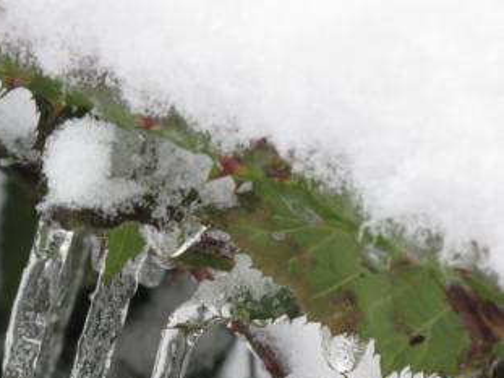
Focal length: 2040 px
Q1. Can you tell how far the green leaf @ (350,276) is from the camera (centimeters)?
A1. 47.4 cm

